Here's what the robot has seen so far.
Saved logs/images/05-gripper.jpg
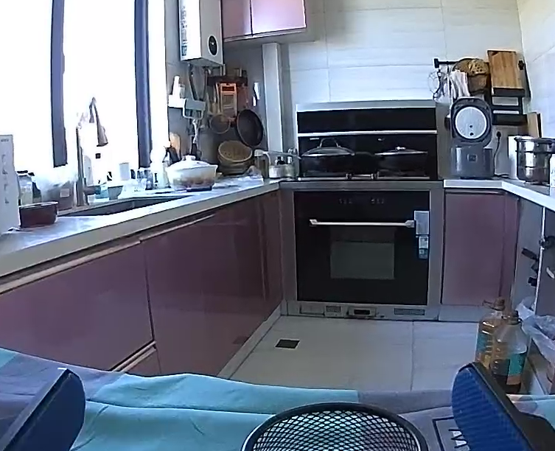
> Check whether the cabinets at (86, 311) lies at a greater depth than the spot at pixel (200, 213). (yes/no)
No
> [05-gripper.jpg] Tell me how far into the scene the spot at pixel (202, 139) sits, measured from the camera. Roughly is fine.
274 cm
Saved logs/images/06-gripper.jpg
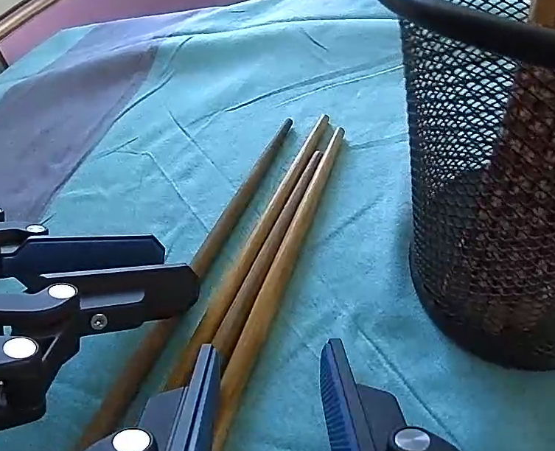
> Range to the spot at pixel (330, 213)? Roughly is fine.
16 cm
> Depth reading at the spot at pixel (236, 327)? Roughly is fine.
13 cm
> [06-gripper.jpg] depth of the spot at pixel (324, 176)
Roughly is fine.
17 cm
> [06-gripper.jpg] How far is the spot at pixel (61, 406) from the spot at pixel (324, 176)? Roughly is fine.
12 cm
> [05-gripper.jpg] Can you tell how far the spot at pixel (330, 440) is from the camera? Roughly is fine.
21 cm
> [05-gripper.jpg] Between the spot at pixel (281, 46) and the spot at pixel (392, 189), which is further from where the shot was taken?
The spot at pixel (281, 46)
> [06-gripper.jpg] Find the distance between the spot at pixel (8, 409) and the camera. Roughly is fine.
8 cm
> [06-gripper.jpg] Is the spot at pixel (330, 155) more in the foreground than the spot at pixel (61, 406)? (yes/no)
No
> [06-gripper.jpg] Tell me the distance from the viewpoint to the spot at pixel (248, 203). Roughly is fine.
17 cm
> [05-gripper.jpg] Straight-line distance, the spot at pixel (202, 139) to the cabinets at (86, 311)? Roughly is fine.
193 cm
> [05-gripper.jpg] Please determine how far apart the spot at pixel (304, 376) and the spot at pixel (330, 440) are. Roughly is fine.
178 cm
